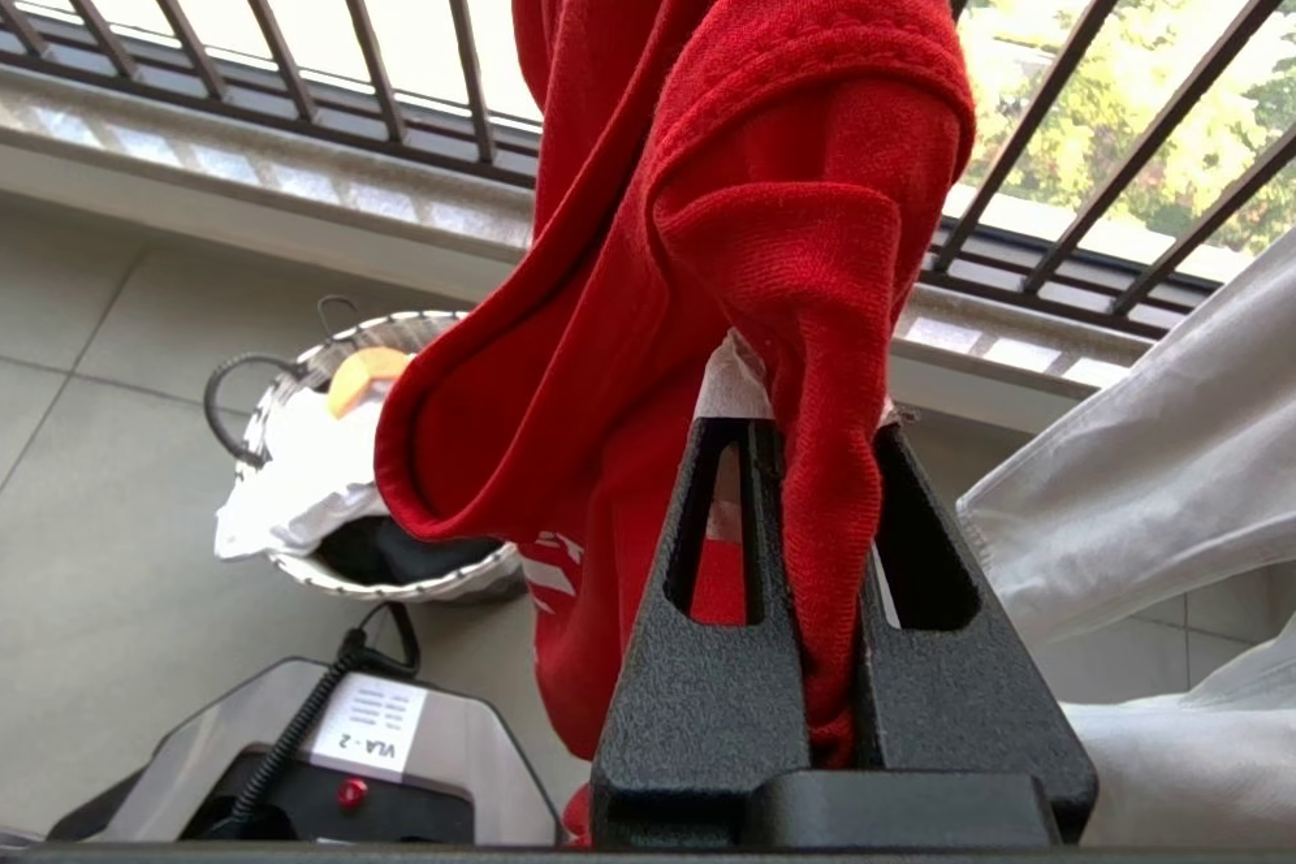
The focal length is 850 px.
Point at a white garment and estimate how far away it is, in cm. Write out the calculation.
Position in the image: (311, 491)
Endpoints: (301, 392), (301, 554)
Apparent span = 554 - 392 = 162 px
Real span ≈ 19.3 cm
Distance from the camera = focal length * real span / apparent span = 850 * 19.3 / 162 = 101.3 cm
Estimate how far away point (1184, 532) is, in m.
0.541
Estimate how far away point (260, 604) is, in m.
1.227
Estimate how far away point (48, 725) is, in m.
1.148
